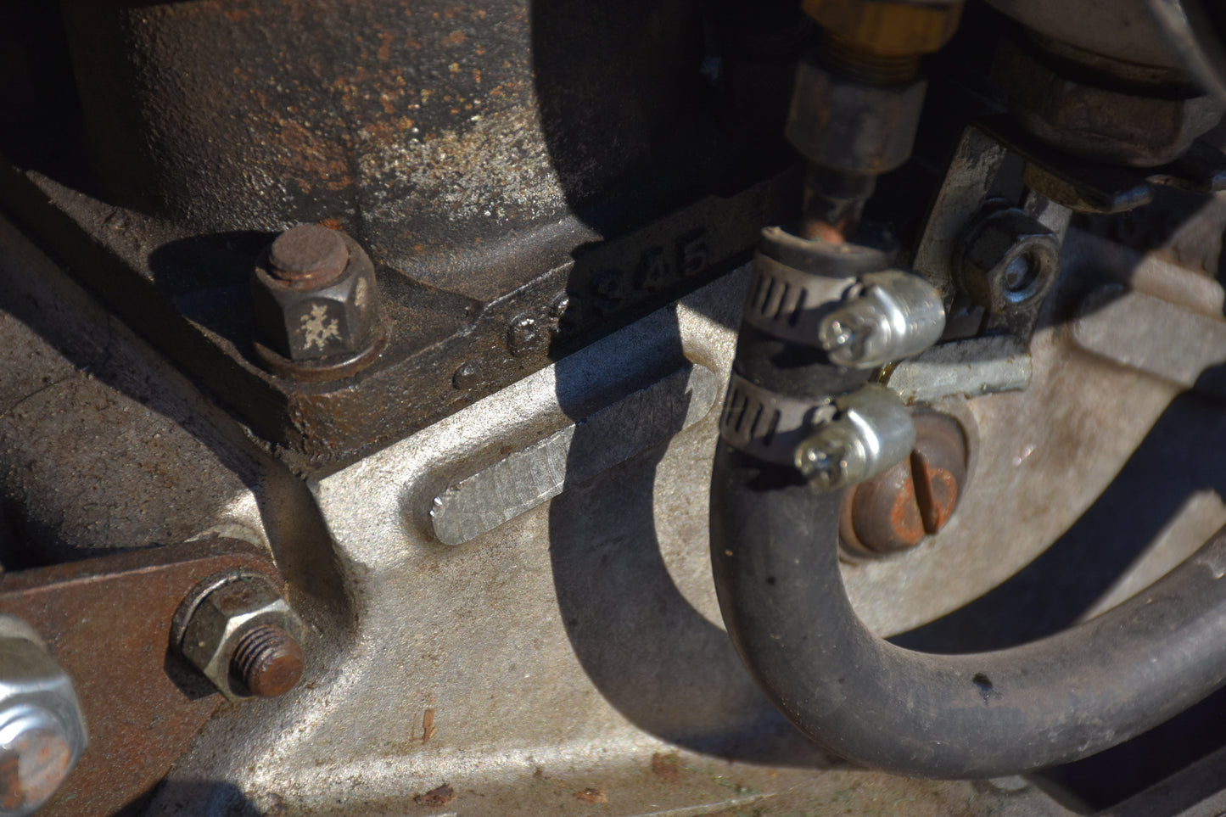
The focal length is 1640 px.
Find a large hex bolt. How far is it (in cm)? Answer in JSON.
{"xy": [316, 304], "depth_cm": 20.7}
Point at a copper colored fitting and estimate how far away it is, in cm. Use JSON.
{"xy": [909, 492], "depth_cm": 26.3}
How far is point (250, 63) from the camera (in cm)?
20.6
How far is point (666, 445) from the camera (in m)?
0.25
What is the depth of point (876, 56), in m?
0.19
